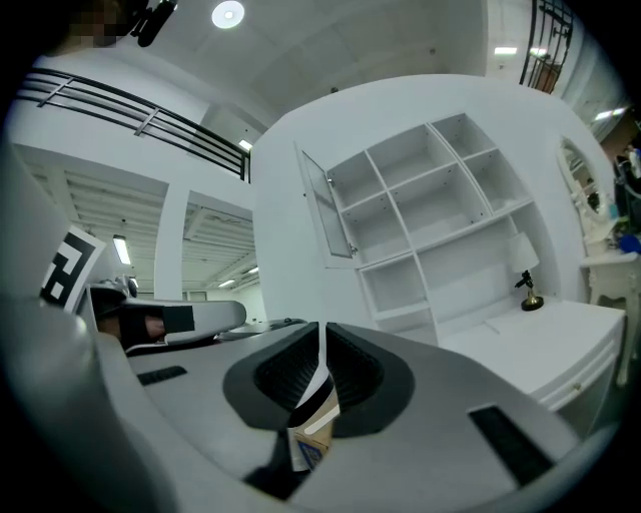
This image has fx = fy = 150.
Q: With point (x=302, y=218) as zero, what's the depth of point (x=232, y=124)?
A: about 2.18 m
Q: How far is point (x=216, y=249) away from point (x=302, y=218)?
A: about 2.87 m
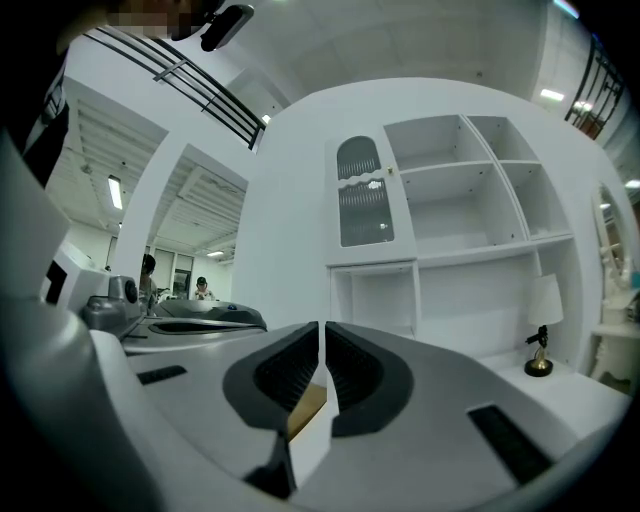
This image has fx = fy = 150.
Q: How far is point (x=319, y=158) away from point (x=431, y=256)?
A: about 1.08 m
